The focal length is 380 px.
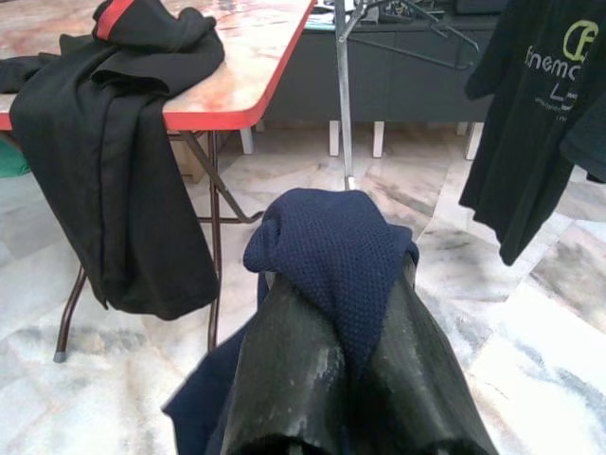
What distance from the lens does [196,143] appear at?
0.649 meters

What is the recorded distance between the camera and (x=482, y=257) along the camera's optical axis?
107.8 centimetres

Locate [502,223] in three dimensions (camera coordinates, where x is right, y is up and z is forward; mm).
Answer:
(456, 13, 880)

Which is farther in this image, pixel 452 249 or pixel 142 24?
pixel 452 249

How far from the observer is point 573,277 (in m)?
1.008

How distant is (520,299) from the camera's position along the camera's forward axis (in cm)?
96.9

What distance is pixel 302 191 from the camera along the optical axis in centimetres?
9.2

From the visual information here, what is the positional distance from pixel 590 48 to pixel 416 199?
748 mm

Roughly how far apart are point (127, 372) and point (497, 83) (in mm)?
1021

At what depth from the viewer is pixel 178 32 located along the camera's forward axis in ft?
1.307

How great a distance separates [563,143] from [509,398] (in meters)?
0.524

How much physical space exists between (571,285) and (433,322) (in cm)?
115.2

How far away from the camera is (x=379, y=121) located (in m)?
1.357

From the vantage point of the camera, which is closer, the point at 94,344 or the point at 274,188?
the point at 94,344

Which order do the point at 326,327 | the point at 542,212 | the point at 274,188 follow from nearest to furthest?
the point at 326,327 → the point at 542,212 → the point at 274,188

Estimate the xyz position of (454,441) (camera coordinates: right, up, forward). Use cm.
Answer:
(2.3, -3.2, 5.8)

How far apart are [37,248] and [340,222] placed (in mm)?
1451

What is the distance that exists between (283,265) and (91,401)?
3.121ft

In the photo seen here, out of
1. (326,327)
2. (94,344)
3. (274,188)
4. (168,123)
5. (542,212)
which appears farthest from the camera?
(274,188)

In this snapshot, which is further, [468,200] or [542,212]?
[468,200]

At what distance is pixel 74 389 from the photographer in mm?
844

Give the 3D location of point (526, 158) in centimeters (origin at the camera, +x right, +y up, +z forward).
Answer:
(43.3, 13.6, 74.2)

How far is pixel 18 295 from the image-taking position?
1.083 m
